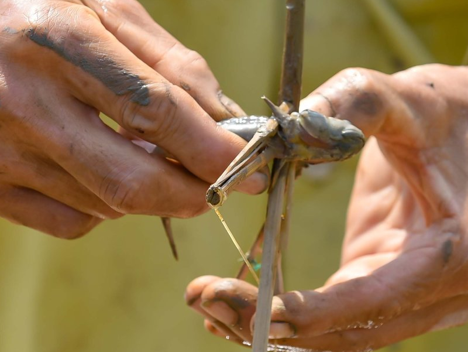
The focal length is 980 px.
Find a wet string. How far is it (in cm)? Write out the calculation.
Position in the image: (237, 246)
Endpoints: (215, 209), (258, 282)
Span in the image = sqrt((258 - 215)**2 + (282 - 209)**2) = 85 px
Physical span ~ 3.0 cm
Depth = focal length * physical span / span in the image = 980 * 3.0 / 85 = 34.6 cm
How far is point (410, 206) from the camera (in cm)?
44.8
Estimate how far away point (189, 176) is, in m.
0.351
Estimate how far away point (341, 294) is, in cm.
38.2
